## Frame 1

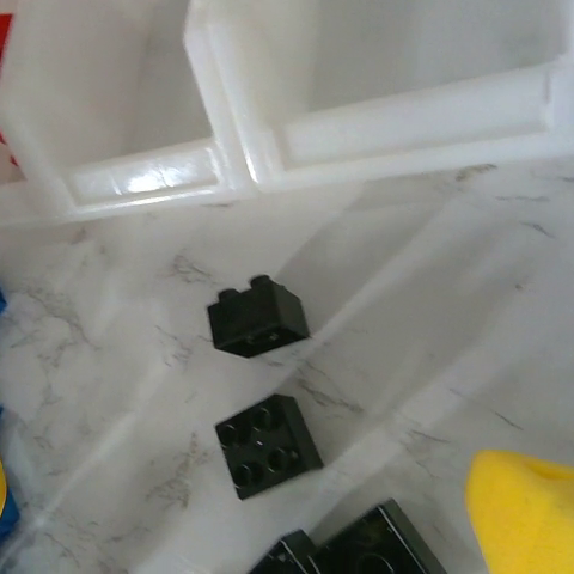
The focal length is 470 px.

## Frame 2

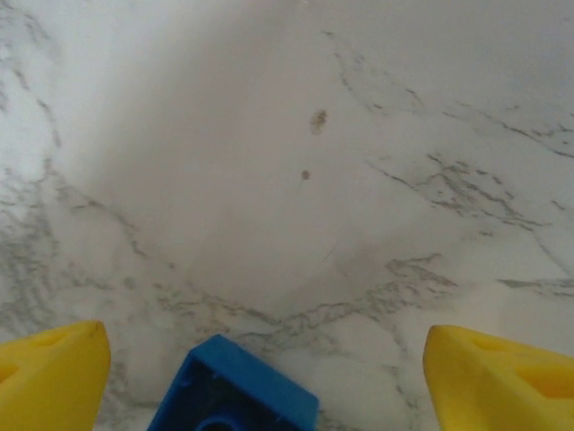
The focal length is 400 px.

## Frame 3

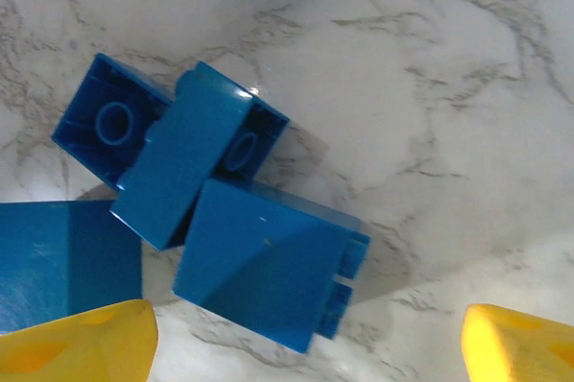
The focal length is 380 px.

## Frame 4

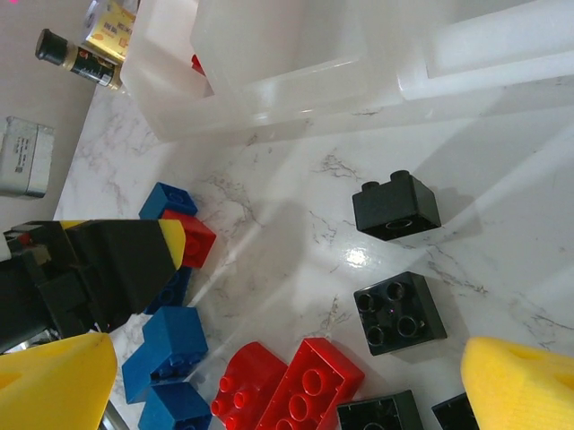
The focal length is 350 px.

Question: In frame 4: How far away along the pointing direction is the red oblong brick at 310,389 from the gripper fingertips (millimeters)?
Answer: ~58 millimetres

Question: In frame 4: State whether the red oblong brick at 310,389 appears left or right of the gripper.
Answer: right

